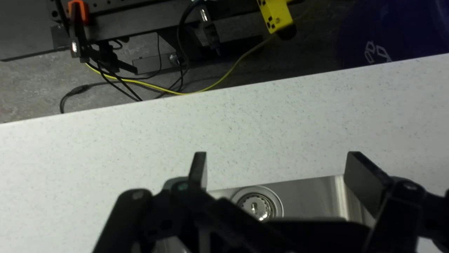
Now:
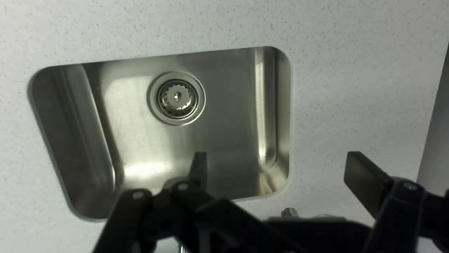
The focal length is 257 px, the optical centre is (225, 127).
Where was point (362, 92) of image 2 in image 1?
out of view
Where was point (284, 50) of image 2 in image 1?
hidden
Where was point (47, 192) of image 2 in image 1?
out of view
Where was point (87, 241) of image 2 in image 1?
out of view
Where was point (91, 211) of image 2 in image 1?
out of view
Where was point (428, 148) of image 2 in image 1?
out of view
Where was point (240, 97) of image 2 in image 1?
[319, 209]
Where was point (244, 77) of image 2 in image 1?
[321, 189]
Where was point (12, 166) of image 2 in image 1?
out of view
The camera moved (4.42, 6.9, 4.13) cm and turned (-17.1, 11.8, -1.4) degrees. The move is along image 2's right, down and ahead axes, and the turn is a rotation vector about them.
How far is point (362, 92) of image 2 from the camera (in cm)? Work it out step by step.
Match in image 1: out of view, so can't triangulate
Estimated depth ≈ 41.3 cm
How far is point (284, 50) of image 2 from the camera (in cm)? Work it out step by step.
Match in image 1: hidden, so can't triangulate
Estimated depth ≈ 37.2 cm
